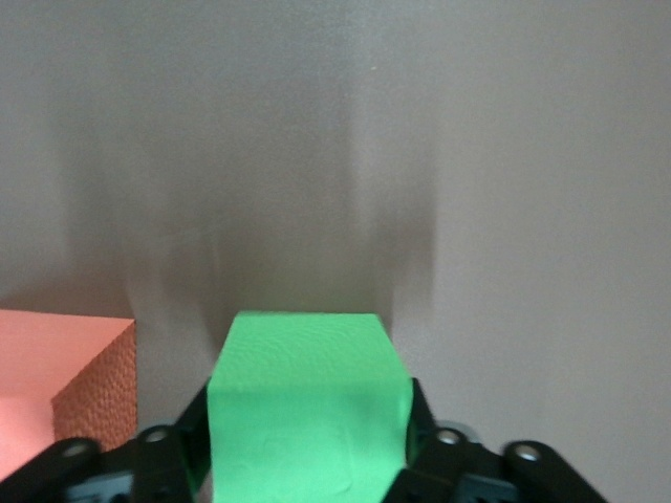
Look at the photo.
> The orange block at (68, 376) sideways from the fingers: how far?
left by 0.074 metres
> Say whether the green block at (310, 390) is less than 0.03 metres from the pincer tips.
no
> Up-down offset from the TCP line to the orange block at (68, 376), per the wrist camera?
up by 0.028 metres
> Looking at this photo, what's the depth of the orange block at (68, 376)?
roughly 0.125 metres
